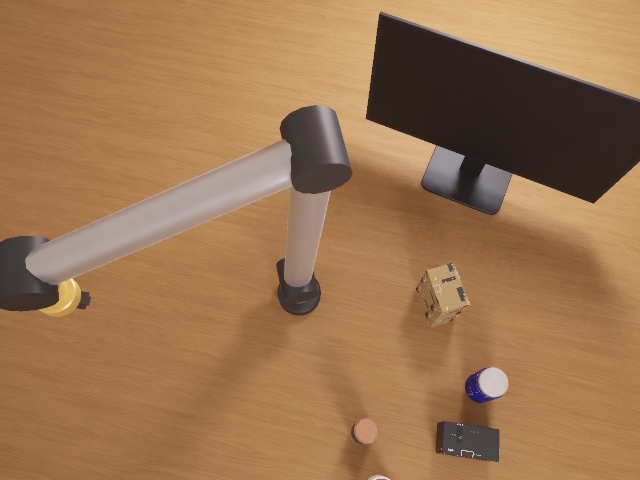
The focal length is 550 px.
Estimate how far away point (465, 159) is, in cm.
145.5
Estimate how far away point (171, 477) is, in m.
1.25
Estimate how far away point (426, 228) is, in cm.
146.2
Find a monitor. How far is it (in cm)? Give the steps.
Pixel: (498, 117)
Opposite edges: (369, 90), (622, 176)
Apparent size = √((622 - 369)² + (176 - 90)²) = 267 px
Physical size ≈ 61.0 cm
Distance from the camera = focal length · physical size / apparent size = 550 · 61.0 / 267 = 125.7 cm
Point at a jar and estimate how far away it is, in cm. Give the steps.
Pixel: (486, 385)
Opposite edges: (479, 371), (493, 399)
Apparent size = √((493 - 479)² + (399 - 371)²) = 31 px
Physical size ≈ 6.5 cm
Distance from the camera = focal length · physical size / apparent size = 550 · 6.5 / 31 = 115.3 cm
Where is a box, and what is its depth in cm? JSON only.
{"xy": [442, 295], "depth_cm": 123.0}
